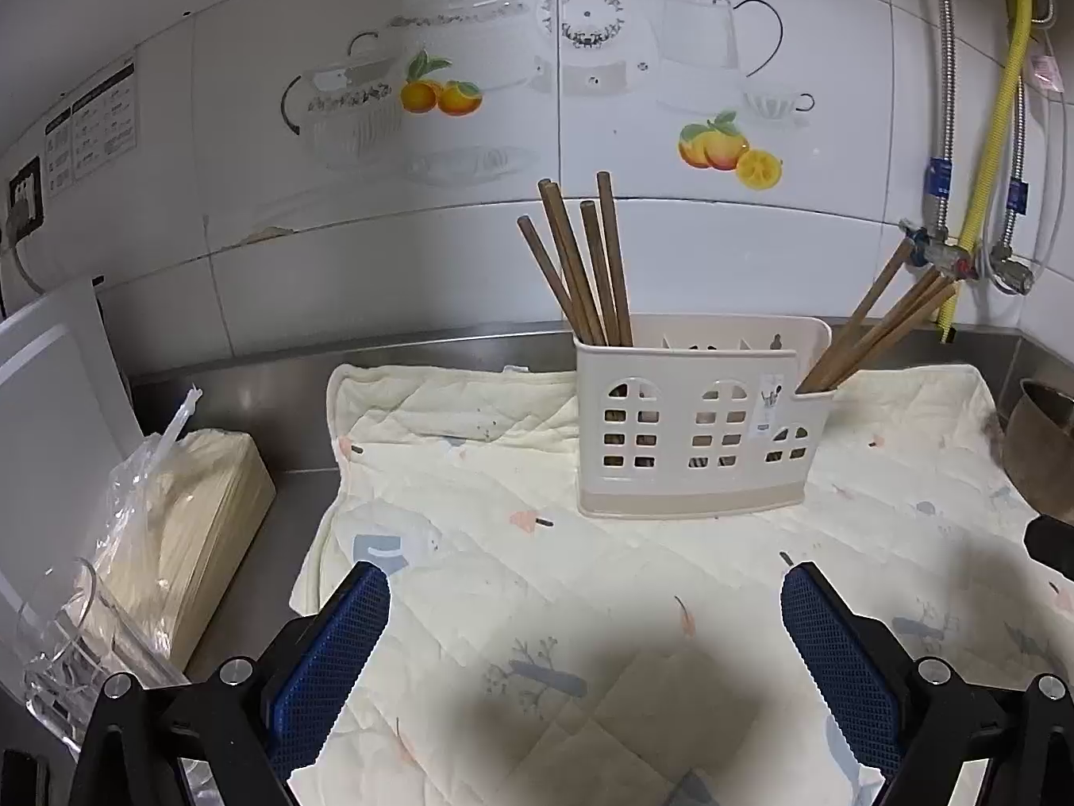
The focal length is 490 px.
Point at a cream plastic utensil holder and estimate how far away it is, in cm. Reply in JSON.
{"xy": [697, 422], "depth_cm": 32.8}
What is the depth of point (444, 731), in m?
0.223
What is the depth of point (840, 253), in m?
0.420
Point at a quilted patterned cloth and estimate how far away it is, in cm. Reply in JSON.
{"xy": [587, 738], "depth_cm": 22.5}
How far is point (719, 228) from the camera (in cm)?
39.6
